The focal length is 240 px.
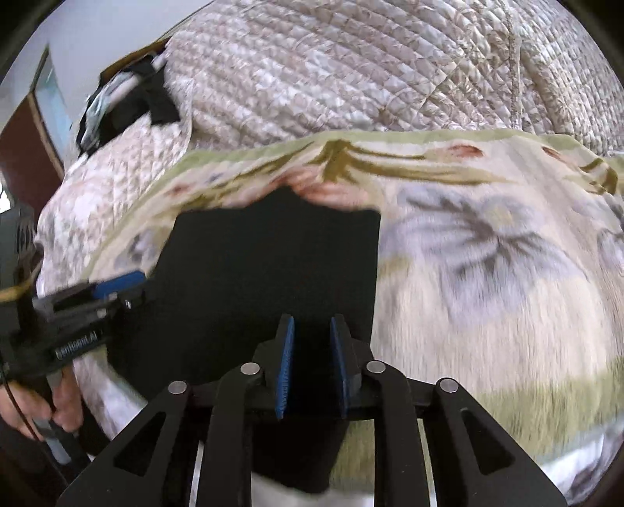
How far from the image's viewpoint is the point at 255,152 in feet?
1.495

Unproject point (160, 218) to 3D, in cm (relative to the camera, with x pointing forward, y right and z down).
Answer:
(33.3, -24.3, -7.1)

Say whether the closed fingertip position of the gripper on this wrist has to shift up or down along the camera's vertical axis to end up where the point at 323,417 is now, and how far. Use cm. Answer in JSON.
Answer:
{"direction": "down", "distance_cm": 4.0}

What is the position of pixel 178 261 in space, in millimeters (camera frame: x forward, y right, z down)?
(190, -117, -1)

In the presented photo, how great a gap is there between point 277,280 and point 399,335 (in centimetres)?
8.3

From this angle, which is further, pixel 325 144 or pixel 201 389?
pixel 325 144

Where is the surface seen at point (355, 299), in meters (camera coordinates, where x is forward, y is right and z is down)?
(0.142, 0.027, 0.023)

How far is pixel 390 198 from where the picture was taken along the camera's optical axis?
0.229 m

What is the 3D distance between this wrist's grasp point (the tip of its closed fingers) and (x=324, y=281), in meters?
0.033

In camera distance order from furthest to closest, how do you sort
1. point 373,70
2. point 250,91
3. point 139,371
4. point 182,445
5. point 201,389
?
point 250,91, point 373,70, point 139,371, point 201,389, point 182,445

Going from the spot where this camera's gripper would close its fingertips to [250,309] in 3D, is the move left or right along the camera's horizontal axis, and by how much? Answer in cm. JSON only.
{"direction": "left", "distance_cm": 3.7}

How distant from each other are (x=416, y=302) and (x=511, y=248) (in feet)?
0.347

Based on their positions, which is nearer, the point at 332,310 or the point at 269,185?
the point at 332,310

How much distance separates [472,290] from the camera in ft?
0.435

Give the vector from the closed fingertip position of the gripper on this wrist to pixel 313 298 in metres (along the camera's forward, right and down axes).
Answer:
(0.012, 0.001, -0.015)

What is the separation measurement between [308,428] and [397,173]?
275 millimetres

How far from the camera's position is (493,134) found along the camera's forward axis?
11.06 inches

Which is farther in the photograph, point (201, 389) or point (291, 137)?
point (291, 137)

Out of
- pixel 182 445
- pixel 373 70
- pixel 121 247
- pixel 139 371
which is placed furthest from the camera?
pixel 373 70

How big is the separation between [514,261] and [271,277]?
0.187 m

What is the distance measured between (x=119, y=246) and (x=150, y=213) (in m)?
0.082

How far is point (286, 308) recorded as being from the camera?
0.139 m

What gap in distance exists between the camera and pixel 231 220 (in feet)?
0.684

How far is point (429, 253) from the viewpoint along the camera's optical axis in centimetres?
16.6

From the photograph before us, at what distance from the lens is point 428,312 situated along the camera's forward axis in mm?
132

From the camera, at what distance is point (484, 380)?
0.092 metres

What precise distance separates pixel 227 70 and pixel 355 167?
41.6cm
